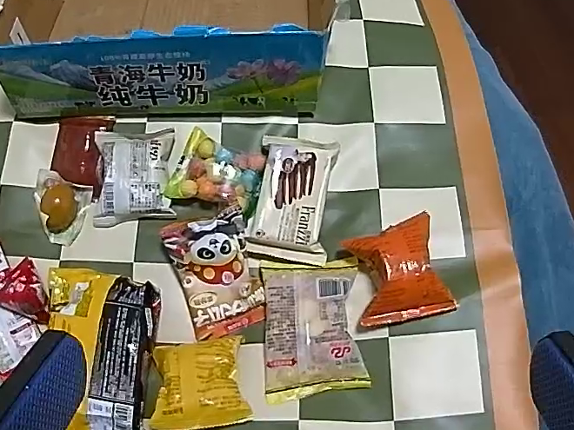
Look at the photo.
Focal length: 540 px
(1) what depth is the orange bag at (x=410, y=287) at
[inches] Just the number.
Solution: 19
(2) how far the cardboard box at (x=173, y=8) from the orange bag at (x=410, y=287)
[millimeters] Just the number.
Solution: 438
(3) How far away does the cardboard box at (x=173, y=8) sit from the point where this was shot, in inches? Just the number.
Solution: 25
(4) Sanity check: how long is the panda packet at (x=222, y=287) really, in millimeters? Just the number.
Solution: 115
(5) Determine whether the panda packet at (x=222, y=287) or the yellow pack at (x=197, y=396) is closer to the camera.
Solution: yellow pack
